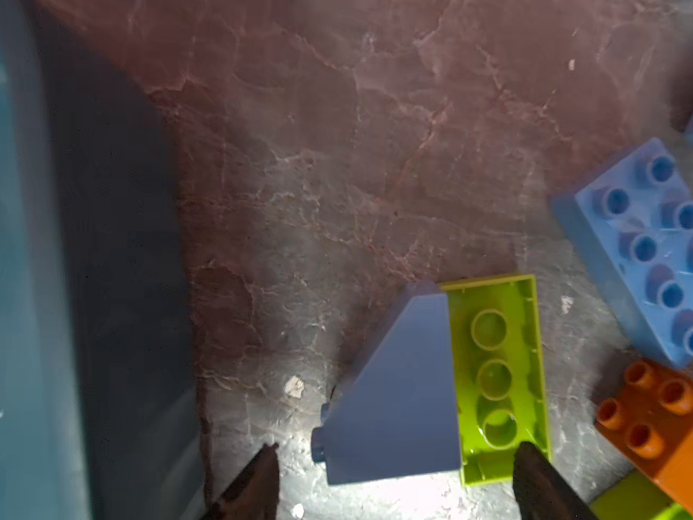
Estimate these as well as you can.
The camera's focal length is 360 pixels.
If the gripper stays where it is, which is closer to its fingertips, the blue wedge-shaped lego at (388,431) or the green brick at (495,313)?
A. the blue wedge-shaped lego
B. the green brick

A.

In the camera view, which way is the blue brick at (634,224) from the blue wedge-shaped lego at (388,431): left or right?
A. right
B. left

A.

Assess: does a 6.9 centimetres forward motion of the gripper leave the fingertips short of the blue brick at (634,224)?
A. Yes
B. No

B.

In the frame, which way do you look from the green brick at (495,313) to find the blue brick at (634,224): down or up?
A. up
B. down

A.

